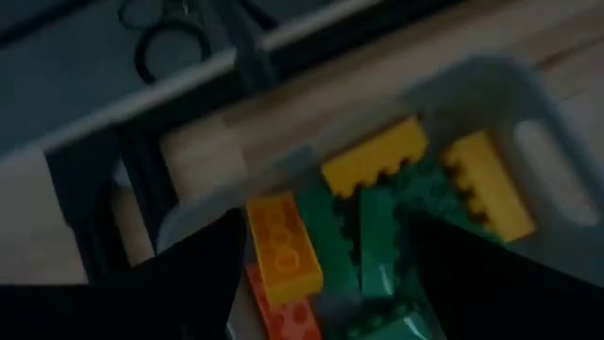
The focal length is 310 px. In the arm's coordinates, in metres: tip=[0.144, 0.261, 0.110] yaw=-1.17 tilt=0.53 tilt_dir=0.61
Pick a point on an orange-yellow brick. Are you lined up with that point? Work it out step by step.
Orange-yellow brick: at (290, 269)
Where the gripper would land: (336, 225)
Gap right in the picture ≈ -0.027 m
Gap up in the picture ≈ -0.025 m
Picture right, in the arm's axes = (cos(yaw), sin(yaw)) = (cos(-1.17), sin(-1.17)) = (0.390, -0.921)
Picture up, in the arm's axes = (-sin(yaw), cos(yaw)) = (0.921, 0.390)
Move = gap right × picture right + gap up × picture up = -0.027 × (0.390, -0.921) + (-0.025) × (0.921, 0.390) = (-0.034, 0.015) m
Target = tip + move = (0.144, 0.261) + (-0.034, 0.015) = (0.110, 0.276) m
Length of the move = √((-0.034)² + 0.015²) = 0.037 m
Lined up (within 0.02 m)? 0.037 ≥ 0.02, so no
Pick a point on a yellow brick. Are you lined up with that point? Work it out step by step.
Yellow brick: at (353, 169)
Where the gripper would land: (336, 225)
Gap right in the picture ≈ 0.011 m
Gap up in the picture ≈ 0.033 m
Picture right, in the arm's axes = (cos(yaw), sin(yaw)) = (cos(-1.17), sin(-1.17)) = (0.390, -0.921)
Picture up, in the arm's axes = (-sin(yaw), cos(yaw)) = (0.921, 0.390)
Move = gap right × picture right + gap up × picture up = 0.011 × (0.390, -0.921) + 0.033 × (0.921, 0.390) = (0.035, 0.003) m
Target = tip + move = (0.144, 0.261) + (0.035, 0.003) = (0.179, 0.264) m
Length of the move = √(0.035² + 0.003²) = 0.035 m
Lined up (within 0.02 m)? 0.035 ≥ 0.02, so no
